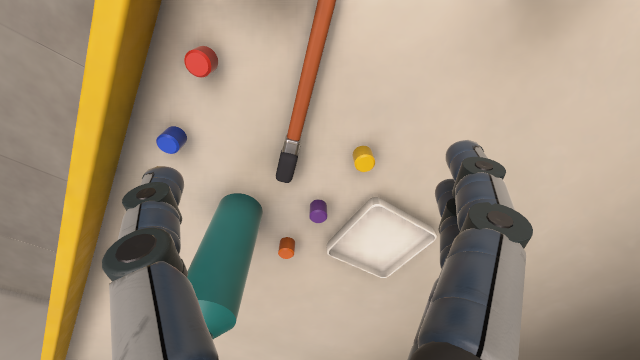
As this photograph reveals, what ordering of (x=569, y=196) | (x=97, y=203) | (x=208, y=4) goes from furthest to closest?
(x=569, y=196), (x=97, y=203), (x=208, y=4)

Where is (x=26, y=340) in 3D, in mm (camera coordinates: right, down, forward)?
(-1788, 978, 1629)

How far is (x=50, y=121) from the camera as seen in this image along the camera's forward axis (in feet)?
3.569

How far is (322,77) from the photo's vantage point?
25.1cm

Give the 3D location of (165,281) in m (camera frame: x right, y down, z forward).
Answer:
(-0.038, 0.025, 0.066)

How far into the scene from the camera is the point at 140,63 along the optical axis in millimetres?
235

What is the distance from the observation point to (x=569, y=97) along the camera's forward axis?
0.265 meters

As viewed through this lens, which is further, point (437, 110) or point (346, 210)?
point (346, 210)

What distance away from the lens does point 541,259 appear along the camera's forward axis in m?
0.407

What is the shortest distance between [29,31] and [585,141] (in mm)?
1487

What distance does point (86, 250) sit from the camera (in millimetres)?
351

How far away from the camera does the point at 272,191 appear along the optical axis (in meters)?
0.327

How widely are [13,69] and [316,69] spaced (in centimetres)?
137.0

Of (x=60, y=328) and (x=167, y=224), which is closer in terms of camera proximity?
(x=167, y=224)

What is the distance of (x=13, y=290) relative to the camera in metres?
1.740

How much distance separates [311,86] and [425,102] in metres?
0.115

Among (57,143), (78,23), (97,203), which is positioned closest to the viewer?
(97,203)

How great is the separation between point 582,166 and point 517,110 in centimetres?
12.5

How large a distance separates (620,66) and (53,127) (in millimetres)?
1626

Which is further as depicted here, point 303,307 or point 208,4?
point 303,307

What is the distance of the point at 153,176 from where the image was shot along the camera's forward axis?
107 millimetres

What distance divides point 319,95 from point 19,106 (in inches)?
56.53

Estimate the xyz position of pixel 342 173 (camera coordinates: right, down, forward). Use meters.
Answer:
(0.026, -0.008, 0.313)
